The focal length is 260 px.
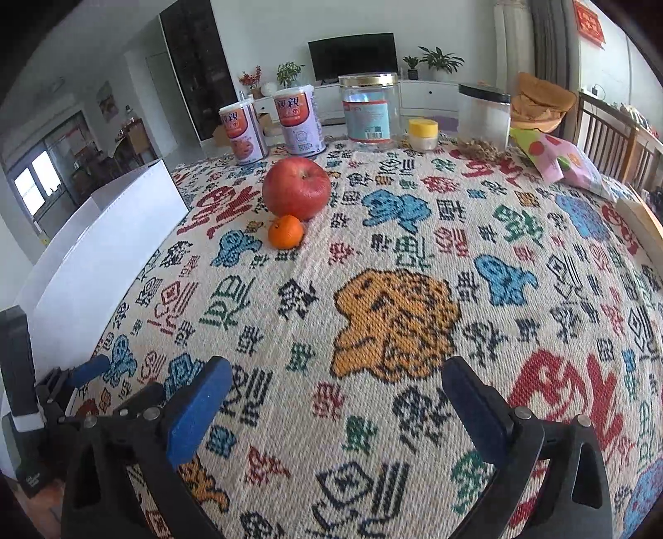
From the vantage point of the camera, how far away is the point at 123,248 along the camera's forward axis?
0.235 m

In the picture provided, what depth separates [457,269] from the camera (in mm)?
189

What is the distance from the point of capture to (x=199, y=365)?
6.78 inches

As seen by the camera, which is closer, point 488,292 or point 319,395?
point 319,395

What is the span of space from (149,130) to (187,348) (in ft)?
14.928

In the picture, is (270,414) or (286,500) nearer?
(286,500)

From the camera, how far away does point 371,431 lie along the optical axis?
12.8 centimetres

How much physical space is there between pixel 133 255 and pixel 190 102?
3.465m

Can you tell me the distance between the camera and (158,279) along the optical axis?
248mm

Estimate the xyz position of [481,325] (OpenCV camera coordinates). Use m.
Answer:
(0.101, 0.028, 0.154)

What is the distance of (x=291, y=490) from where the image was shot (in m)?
0.110

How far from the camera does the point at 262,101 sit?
2.234 metres

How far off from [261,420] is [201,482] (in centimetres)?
6.7

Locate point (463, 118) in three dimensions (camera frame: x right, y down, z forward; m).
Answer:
(0.197, -0.256, 0.293)

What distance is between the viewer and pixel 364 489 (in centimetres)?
10.6

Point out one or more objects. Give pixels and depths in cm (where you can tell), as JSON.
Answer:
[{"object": "patterned tablecloth", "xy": [394, 257], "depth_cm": 20.9}, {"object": "glass jar", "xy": [368, 108]}, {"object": "small yellow-lidded jar", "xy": [422, 135], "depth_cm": 32.0}, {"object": "little orange", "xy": [285, 231], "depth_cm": 22.5}]

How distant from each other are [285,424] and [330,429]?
28mm
